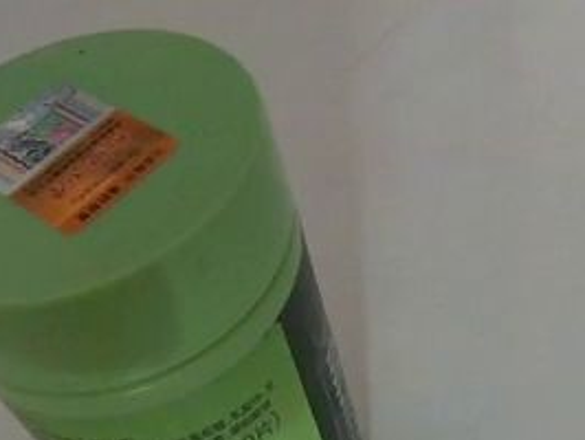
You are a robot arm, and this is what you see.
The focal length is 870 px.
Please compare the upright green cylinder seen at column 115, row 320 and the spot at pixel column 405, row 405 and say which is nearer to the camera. The upright green cylinder seen at column 115, row 320.
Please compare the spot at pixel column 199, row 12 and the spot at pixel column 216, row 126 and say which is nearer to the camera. The spot at pixel column 216, row 126.
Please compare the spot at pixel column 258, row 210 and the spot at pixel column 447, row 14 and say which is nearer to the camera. The spot at pixel column 258, row 210.
